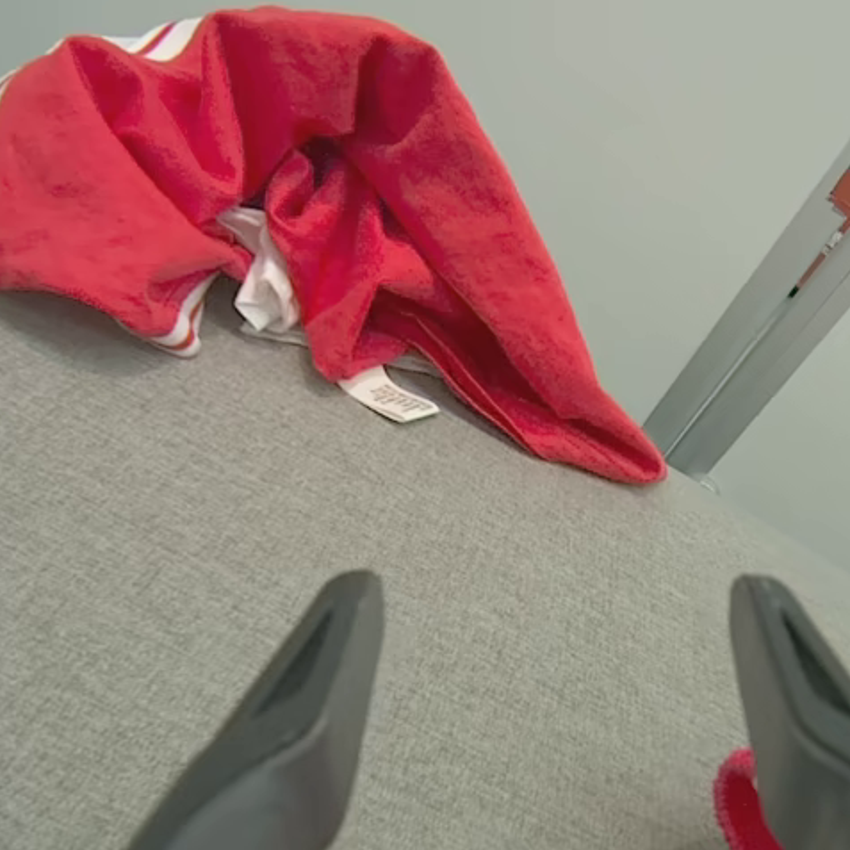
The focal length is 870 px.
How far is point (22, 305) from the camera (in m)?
0.252
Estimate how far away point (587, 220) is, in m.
0.643
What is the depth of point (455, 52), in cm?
59.3
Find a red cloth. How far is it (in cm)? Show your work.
Position in the image: (280, 107)
Edges: (306, 324), (391, 28)
Size in the image = sqrt((391 - 306)**2 + (324 - 28)**2) = 308 px
Real size ~ 9.5 cm
Depth = focal length * real size / size in the image = 870 * 9.5 / 308 = 26.8 cm
